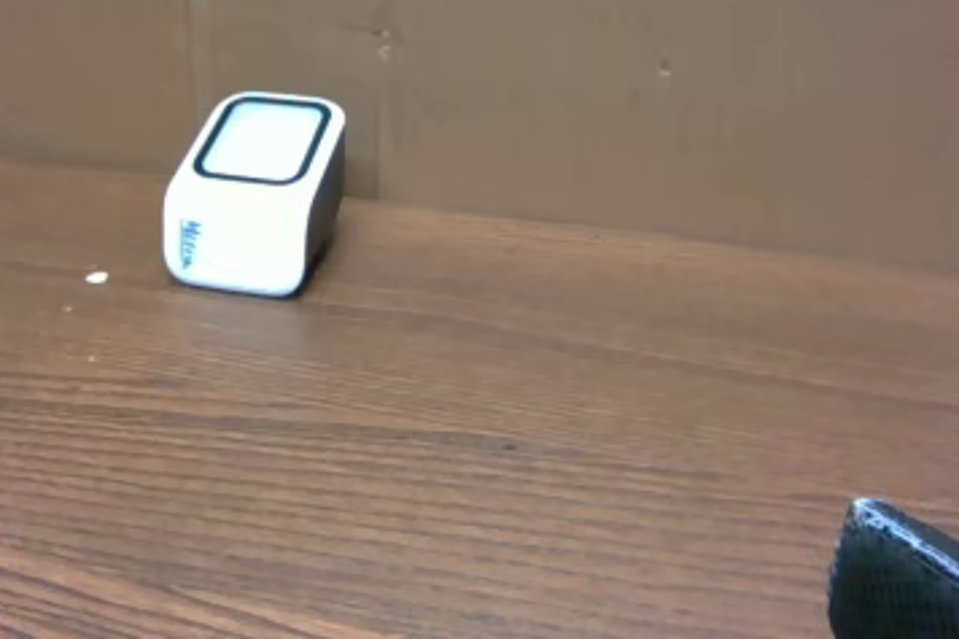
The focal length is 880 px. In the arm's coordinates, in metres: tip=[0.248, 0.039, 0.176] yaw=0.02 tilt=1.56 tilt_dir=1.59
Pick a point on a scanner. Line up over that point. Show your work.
Scanner: pixel (254, 192)
Where the gripper would land: below the image
Gap right in the image: about -0.087 m
Gap up in the image: about 0.401 m
Image right, in the arm's axes = (cos(yaw), sin(yaw)) = (cos(0.02), sin(0.02)) = (1.000, 0.020)
Image up, in the arm's axes = (-sin(yaw), cos(yaw)) = (-0.020, 1.000)
Move = gap right * image right + gap up * image up = -0.087 * (1.000, 0.020) + 0.401 * (-0.020, 1.000) = (-0.095, 0.399) m
New position = tip + move = (0.248, 0.039) + (-0.095, 0.399) = (0.153, 0.438) m
Length of the move = sqrt((-0.095)^2 + 0.399^2) = 0.410 m
Lined up to begin with (within 0.02 m)? 0.410 >= 0.02, so no
